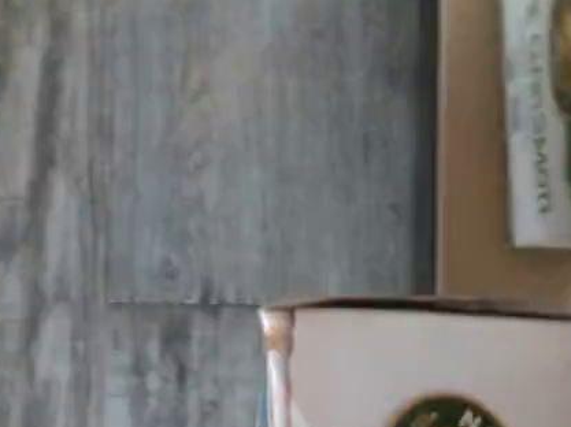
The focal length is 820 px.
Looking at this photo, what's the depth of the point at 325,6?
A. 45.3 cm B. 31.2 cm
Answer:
A.
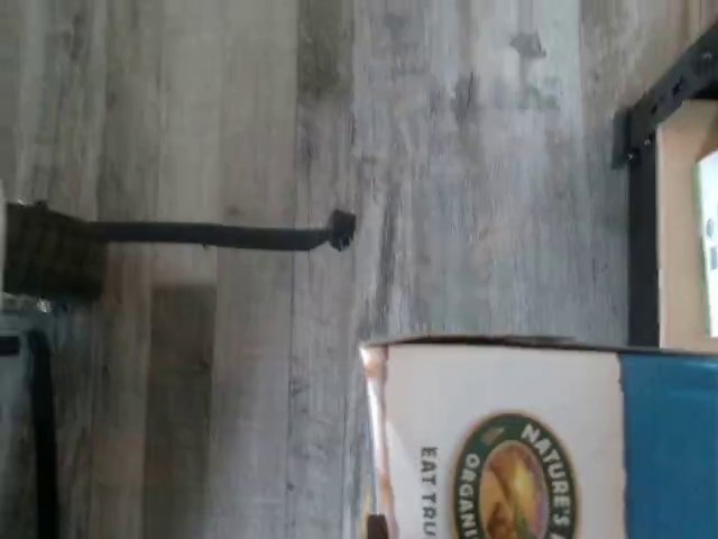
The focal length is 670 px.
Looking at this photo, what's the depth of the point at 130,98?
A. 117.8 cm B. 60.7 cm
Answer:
B.
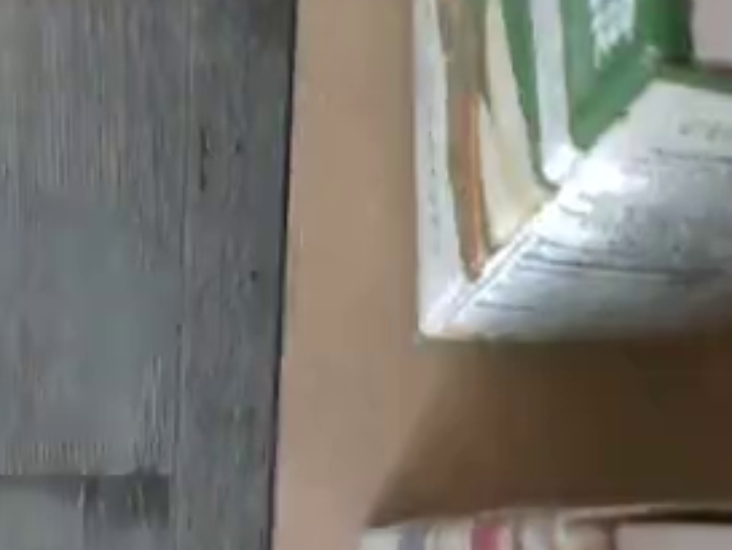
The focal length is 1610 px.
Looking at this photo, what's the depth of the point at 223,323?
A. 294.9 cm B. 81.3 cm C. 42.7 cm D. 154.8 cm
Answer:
C.
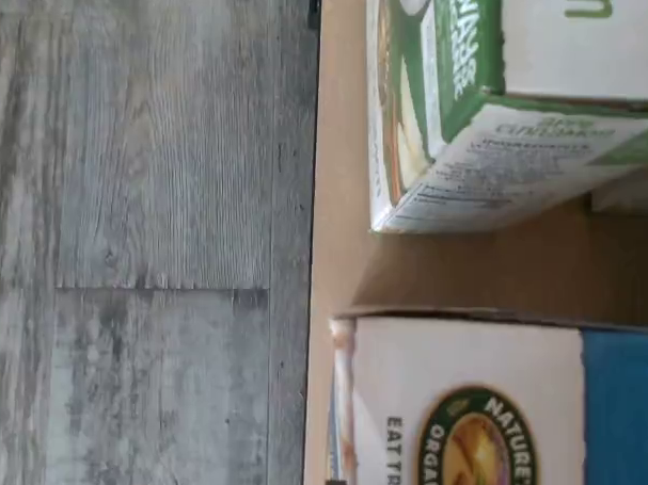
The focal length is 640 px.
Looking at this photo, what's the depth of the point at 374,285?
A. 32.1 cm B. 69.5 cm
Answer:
A.
